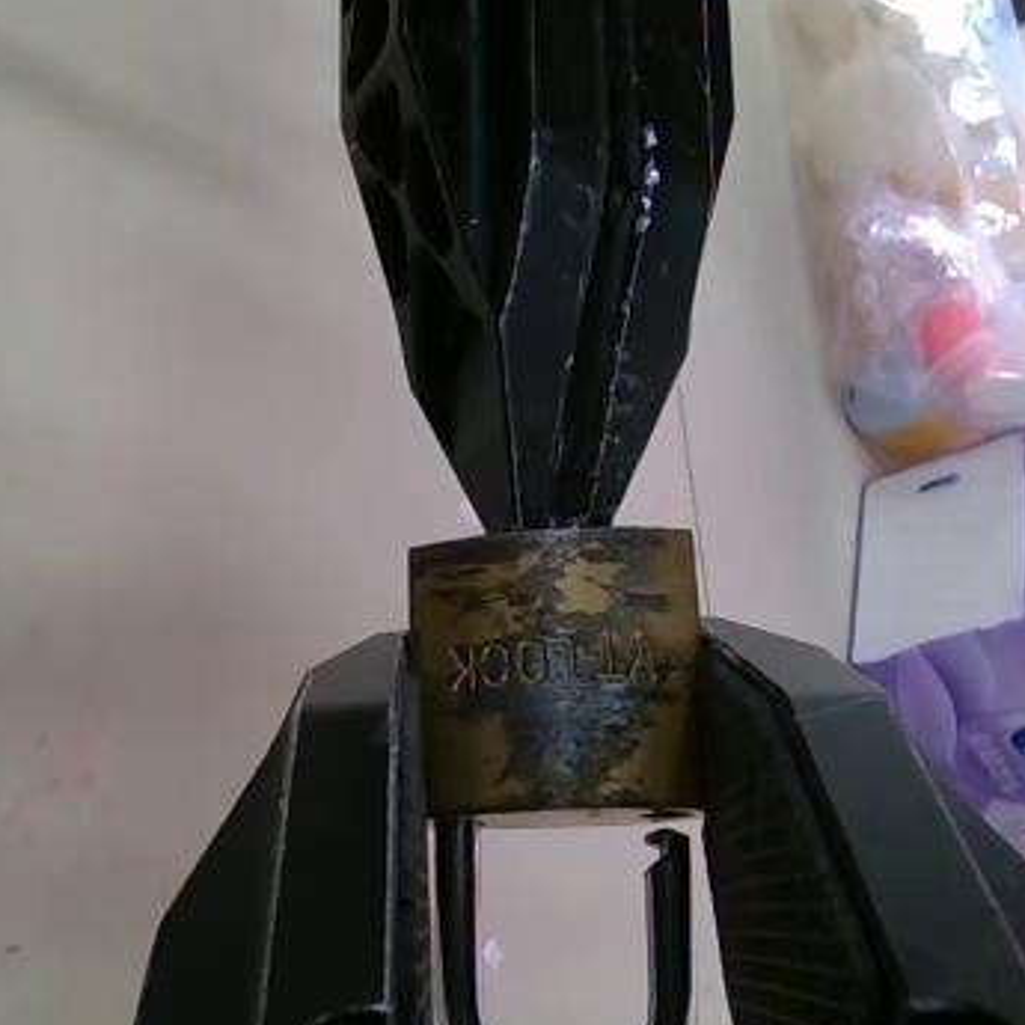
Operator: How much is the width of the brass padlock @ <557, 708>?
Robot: Around 0.021 metres across.
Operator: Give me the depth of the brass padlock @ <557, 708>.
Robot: That's 0.089 metres.
